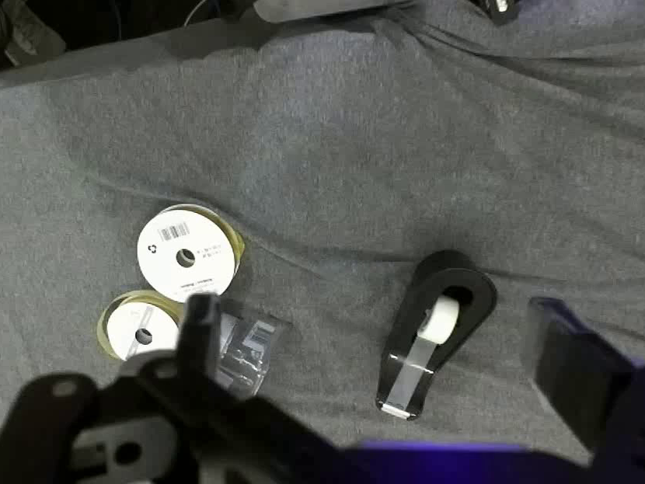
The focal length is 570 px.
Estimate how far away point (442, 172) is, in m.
0.508
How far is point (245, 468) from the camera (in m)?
0.086
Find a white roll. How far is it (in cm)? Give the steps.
Pixel: (434, 332)
Edge pixels: (430, 341), (452, 298)
Size in pixels = √((452 − 430)² + (341 − 298)²) = 48 px
Real size ≈ 4.4 cm
Depth = focal length × real size ÷ size in pixels = 570 × 4.4 ÷ 48 = 52.2 cm
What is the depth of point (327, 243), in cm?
55.4
